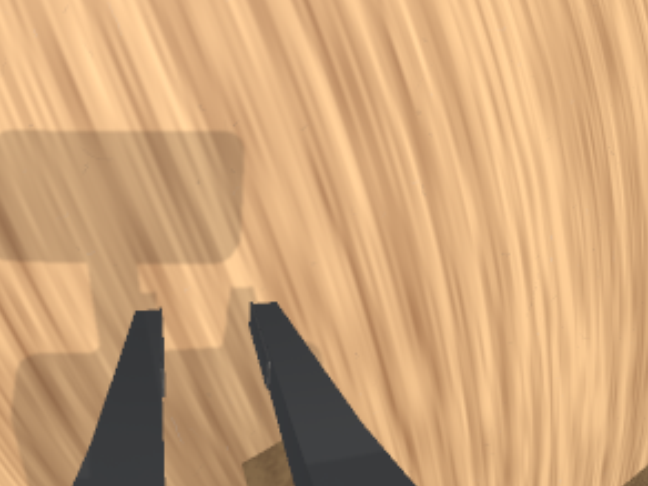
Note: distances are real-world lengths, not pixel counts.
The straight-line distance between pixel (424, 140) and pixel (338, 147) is 0.031m.
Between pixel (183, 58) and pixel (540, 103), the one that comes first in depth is pixel (183, 58).
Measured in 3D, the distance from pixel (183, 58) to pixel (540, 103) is 0.132m.
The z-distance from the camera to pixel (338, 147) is 0.167m.
